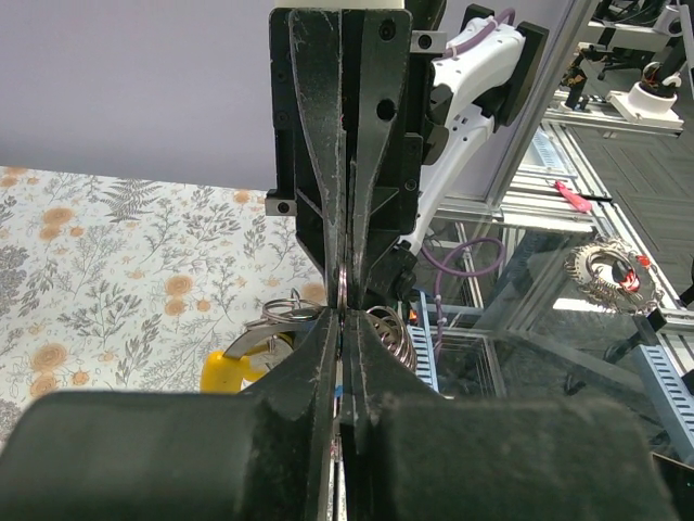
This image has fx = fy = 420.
The distance from the camera to the surface at 603,261 is 77.0 cm.
The depth of the surface at 177,189 exceeds that of the surface at 534,385 by 19.1 cm.
Relative to the camera, the surface at 459,186 is deeper than the surface at 239,327 by 25.3 cm.
